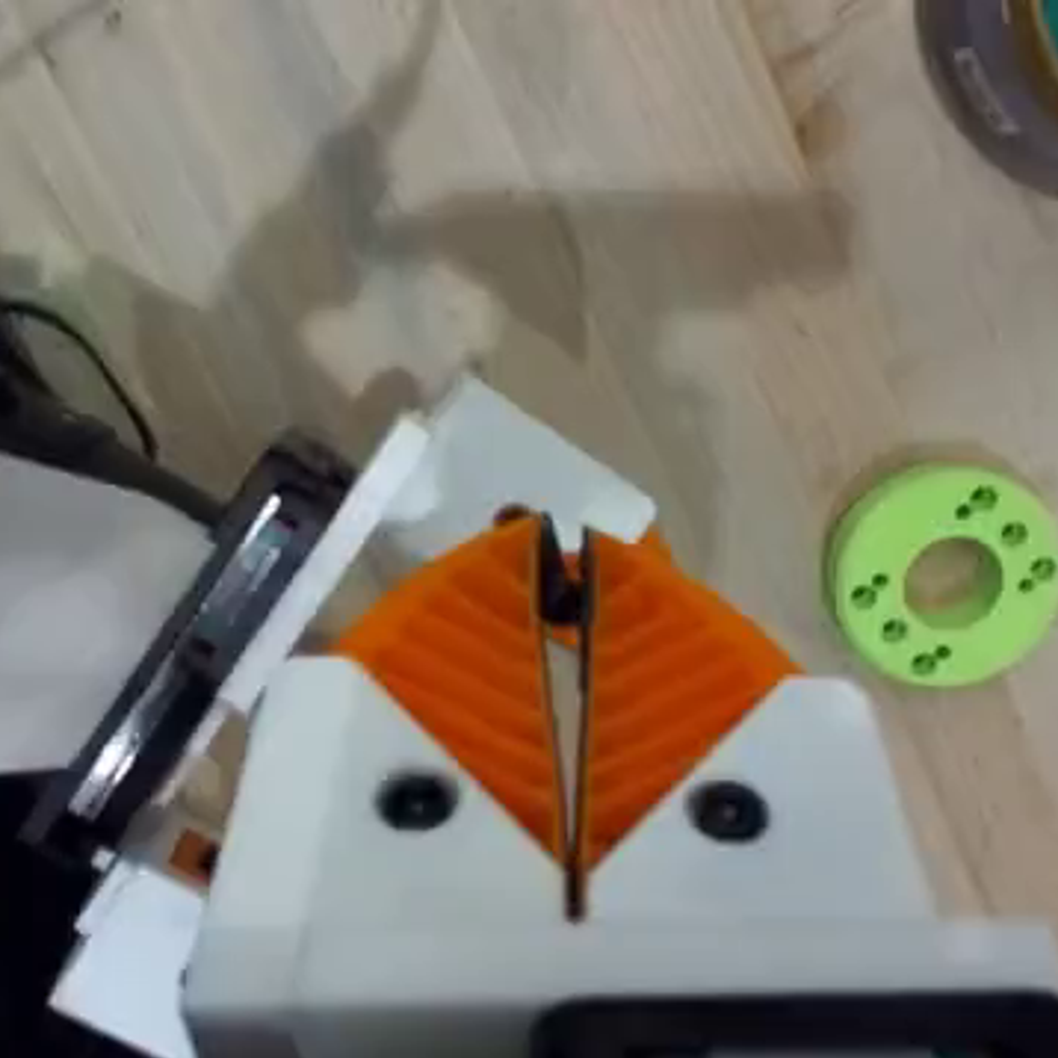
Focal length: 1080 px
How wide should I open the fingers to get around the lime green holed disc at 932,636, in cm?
roughly 8.6 cm
